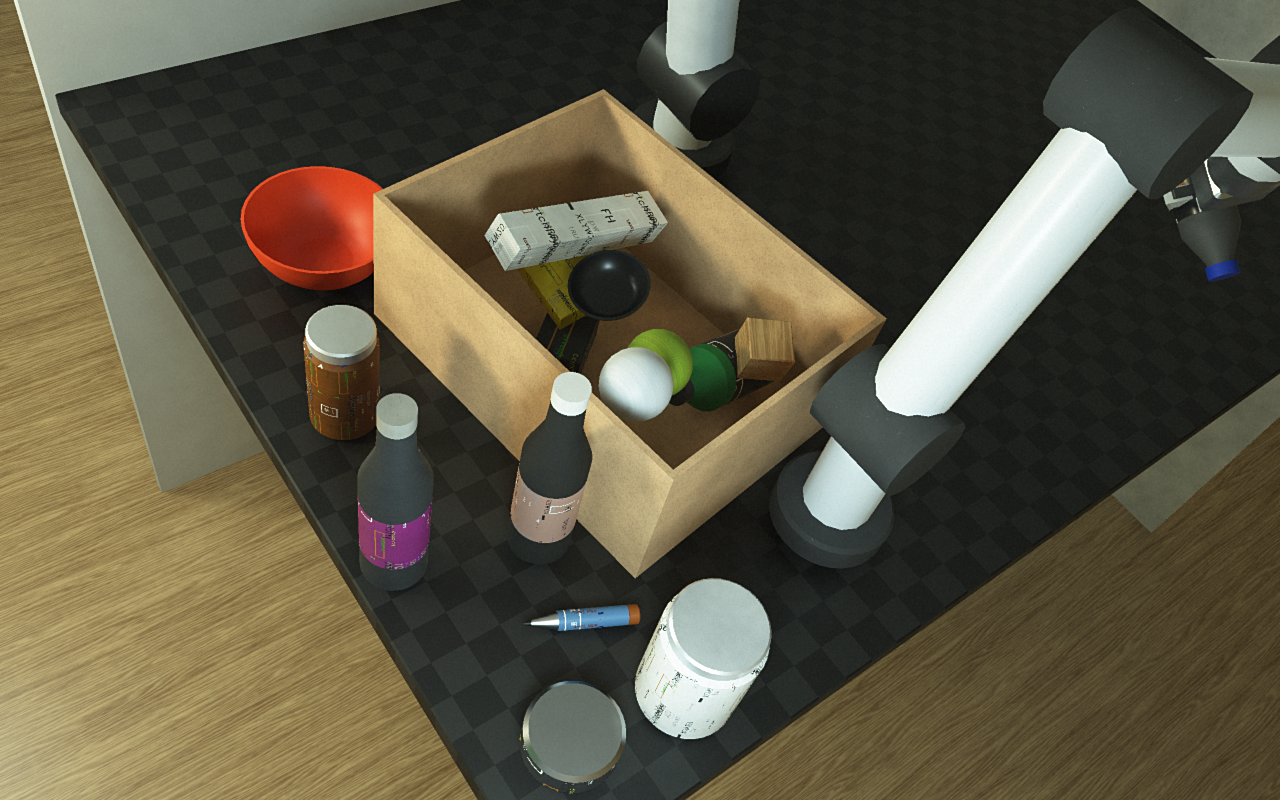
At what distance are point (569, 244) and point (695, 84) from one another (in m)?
0.307

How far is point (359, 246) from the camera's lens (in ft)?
3.913

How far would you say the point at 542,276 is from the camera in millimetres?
1110

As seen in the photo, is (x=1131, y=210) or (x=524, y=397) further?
(x=1131, y=210)

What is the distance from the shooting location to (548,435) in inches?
34.55

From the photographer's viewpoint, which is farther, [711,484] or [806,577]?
[806,577]

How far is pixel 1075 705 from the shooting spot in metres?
2.007

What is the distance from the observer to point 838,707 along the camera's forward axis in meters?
1.916

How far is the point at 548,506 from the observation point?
3.040ft

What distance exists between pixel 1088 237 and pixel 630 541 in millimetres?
460

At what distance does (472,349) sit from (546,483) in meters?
0.190

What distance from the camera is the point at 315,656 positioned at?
70.67 inches

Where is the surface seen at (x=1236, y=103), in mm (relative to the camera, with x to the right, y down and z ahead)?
(402, -200, 732)

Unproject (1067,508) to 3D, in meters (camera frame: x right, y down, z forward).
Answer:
(0.458, 0.116, 1.166)

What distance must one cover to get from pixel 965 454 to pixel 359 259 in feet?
2.273

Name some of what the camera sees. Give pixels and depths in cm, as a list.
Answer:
- box (574,229): 108.2 cm
- jar (342,371): 95.9 cm

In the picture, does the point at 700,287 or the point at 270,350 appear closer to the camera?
the point at 270,350

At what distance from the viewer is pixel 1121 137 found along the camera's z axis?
0.749 meters
